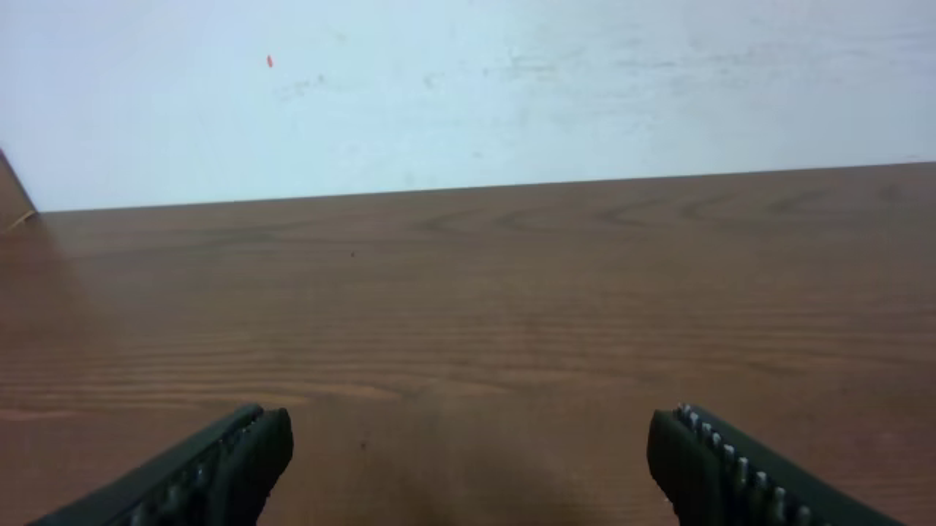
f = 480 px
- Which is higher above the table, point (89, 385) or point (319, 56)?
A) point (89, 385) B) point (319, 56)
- B)
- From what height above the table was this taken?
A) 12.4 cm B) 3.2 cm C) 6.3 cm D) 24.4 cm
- D)
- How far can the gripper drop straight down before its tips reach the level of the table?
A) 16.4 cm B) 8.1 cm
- A)
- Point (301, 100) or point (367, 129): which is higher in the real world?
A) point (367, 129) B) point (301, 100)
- B)
